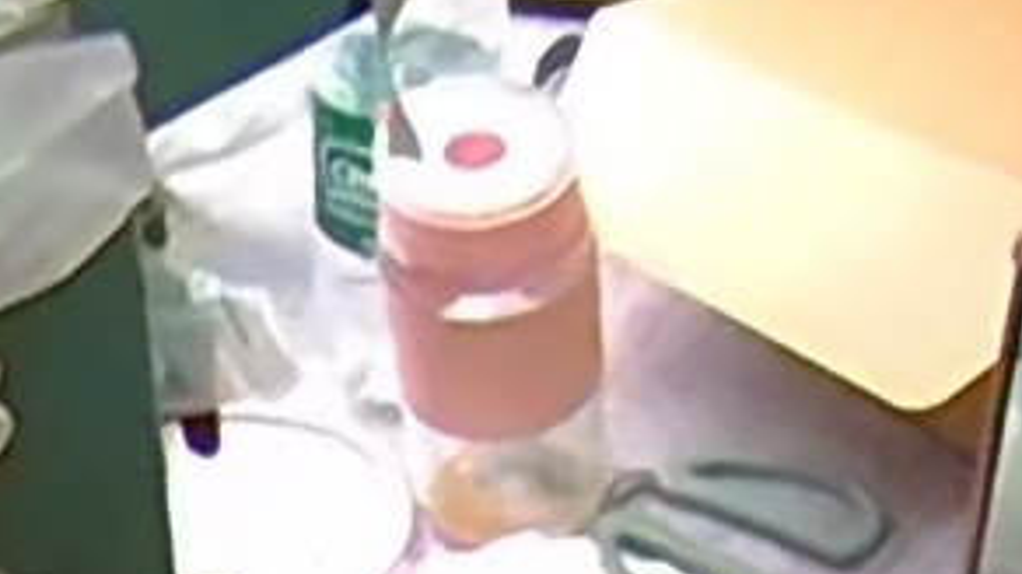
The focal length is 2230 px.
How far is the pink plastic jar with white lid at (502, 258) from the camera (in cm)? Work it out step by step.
Edges: (476, 75), (500, 442)
Actual size ≈ 10.9 cm
Apparent size = √((500 − 476)² + (442 − 75)²) = 368 px
Depth = focal length × actual size / apparent size = 2230 × 10.9 / 368 = 66.1 cm
